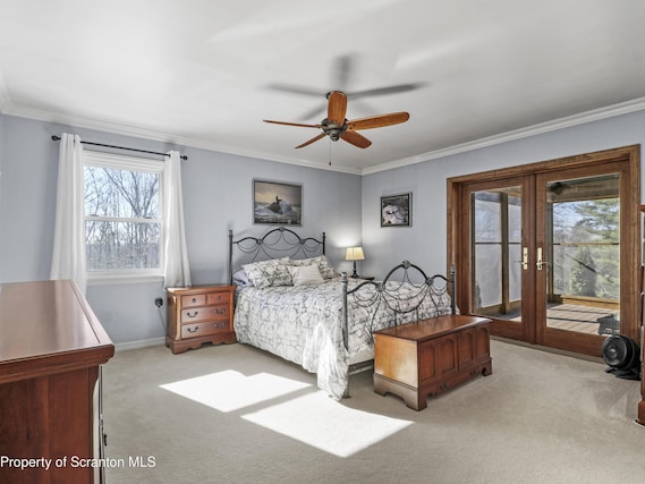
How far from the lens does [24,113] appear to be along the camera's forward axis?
3.67 m

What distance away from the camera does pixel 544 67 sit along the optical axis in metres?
2.87

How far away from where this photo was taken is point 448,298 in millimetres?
3936

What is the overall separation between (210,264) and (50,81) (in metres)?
2.63

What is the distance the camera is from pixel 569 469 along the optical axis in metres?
2.04

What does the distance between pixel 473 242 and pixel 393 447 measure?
365 cm

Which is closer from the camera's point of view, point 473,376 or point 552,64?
point 552,64

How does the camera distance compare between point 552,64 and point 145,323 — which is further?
point 145,323

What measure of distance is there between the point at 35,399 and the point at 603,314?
16.1 ft

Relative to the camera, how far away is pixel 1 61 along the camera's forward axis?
8.93ft

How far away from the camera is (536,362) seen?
3.89 m

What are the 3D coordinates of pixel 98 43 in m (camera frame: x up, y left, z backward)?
(1.38, 1.56, -2.50)

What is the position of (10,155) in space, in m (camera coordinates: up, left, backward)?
(0.87, 3.16, -3.62)

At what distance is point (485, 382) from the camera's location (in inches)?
130

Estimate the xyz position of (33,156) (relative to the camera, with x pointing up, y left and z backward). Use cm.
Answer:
(89, 302, -374)

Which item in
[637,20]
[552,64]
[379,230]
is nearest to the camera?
[637,20]

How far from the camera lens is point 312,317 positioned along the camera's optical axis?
3.34m

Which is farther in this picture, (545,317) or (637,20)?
(545,317)

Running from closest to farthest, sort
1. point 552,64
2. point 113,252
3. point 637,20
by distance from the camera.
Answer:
point 637,20 < point 552,64 < point 113,252

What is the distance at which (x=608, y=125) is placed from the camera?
3809 millimetres

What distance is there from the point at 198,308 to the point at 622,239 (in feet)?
15.4

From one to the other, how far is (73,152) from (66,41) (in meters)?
1.72

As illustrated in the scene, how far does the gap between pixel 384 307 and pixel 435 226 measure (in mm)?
2493
